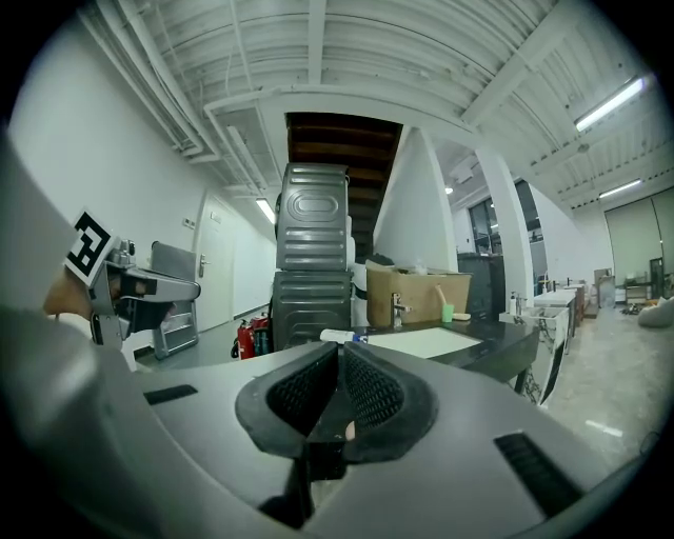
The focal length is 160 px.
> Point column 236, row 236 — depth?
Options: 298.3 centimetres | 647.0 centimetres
298.3 centimetres
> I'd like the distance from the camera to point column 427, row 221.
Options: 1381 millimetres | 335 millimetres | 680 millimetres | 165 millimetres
1381 millimetres
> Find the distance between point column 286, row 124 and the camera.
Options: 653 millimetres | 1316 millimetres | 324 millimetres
1316 millimetres
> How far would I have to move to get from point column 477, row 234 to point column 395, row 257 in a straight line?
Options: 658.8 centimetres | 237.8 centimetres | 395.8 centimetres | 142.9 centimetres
395.8 centimetres
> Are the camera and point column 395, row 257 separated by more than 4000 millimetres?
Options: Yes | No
No
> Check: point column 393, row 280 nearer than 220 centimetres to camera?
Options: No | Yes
Yes
